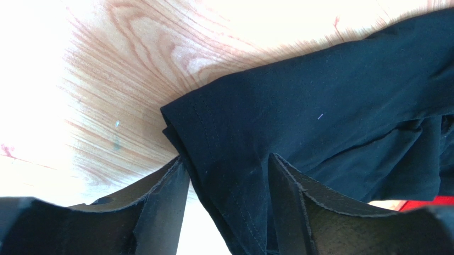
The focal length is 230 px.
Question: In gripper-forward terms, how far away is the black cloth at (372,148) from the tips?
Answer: About 69 mm

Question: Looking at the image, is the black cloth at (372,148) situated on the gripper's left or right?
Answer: Right

